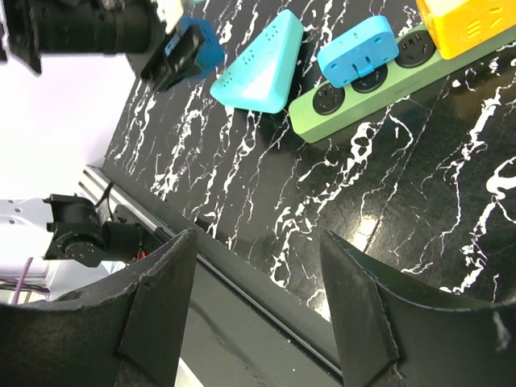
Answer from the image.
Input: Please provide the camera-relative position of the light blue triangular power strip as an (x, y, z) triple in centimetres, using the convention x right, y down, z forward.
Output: (-0.7, -13.7, 38.2)
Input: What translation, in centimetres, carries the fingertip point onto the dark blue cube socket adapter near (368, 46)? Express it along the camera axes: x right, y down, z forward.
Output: (9.2, -14.6, 11.4)
